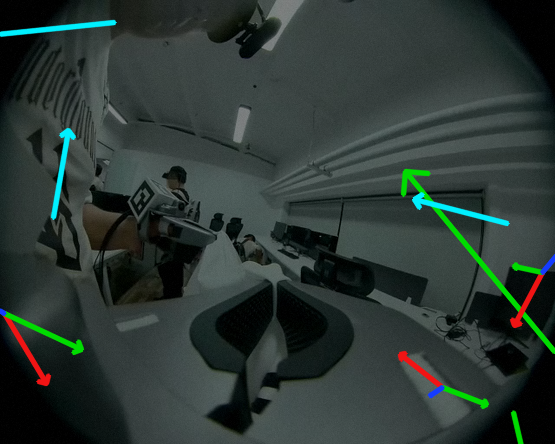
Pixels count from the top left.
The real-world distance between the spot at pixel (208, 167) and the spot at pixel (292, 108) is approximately 2.62m.
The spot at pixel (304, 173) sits 2.06m from the camera.
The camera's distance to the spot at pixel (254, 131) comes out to 2.73m.
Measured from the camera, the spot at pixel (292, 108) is 1.88m away.
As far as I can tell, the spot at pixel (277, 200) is 3.77m from the camera.
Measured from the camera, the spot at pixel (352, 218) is 1.70m away.
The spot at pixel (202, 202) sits 3.19m from the camera.
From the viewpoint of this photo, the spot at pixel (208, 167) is 3.25m away.
